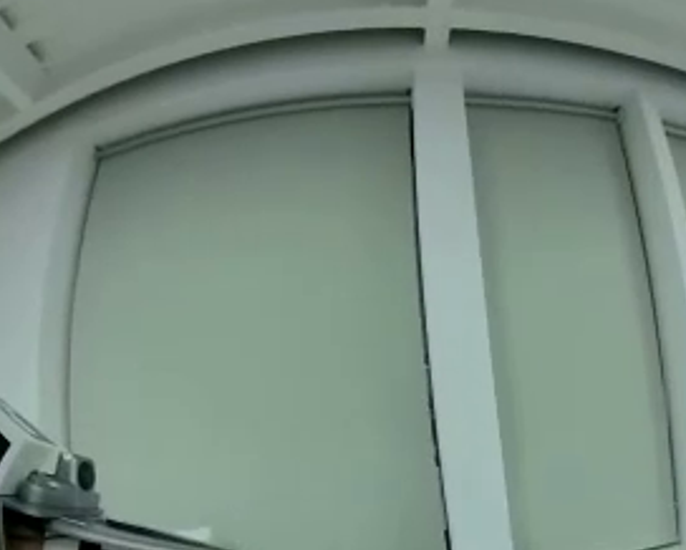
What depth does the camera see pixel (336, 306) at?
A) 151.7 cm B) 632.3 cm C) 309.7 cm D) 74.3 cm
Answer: A
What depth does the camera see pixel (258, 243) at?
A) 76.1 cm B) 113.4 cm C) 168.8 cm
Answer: C
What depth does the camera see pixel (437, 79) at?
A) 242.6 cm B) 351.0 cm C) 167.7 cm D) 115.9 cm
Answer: C
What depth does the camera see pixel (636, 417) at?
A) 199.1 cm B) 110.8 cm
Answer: B
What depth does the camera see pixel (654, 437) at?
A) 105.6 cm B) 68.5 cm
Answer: A
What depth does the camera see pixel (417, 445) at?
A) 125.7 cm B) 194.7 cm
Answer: A
